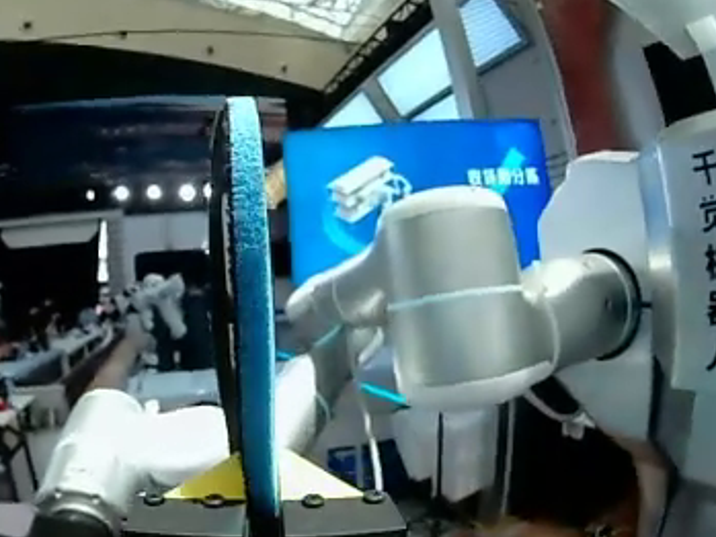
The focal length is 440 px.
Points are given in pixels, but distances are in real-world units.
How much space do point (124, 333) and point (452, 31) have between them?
345.2 centimetres

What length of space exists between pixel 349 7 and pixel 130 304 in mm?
4208

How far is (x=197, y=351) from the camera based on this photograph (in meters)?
3.283

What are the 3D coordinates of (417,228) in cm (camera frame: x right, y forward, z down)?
(4.7, 33.5, -3.1)

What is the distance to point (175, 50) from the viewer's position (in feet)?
14.419

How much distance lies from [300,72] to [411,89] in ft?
8.332

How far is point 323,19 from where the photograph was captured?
477.5 cm

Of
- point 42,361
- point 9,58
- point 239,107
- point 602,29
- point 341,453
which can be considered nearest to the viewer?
point 239,107

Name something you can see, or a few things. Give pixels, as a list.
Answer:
- insole [243,316]

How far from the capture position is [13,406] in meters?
1.552

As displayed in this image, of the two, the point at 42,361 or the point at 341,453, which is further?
the point at 42,361

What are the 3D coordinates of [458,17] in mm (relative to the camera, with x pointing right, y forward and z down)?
(556, 1873, -1236)

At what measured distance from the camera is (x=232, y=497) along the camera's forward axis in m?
0.083

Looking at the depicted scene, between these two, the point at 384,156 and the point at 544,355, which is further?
the point at 384,156

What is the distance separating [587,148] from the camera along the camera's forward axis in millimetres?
2067

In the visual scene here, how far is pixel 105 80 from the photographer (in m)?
4.232

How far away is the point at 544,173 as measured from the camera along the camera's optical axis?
157.6cm

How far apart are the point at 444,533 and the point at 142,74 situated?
546.0cm
